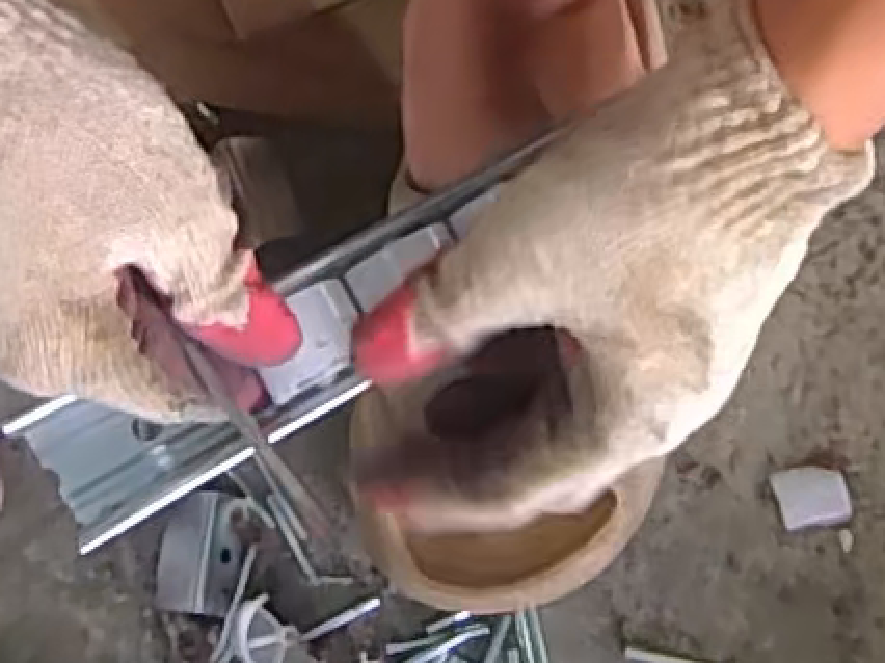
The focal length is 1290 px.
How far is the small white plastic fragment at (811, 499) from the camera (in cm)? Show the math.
Edges: (774, 499), (851, 499)
Actual span ≈ 2.9 cm
Span in the image = 851 - 774 = 77 px
Depth = focal length × actual span / span in the image = 1290 × 2.9 / 77 = 48.6 cm
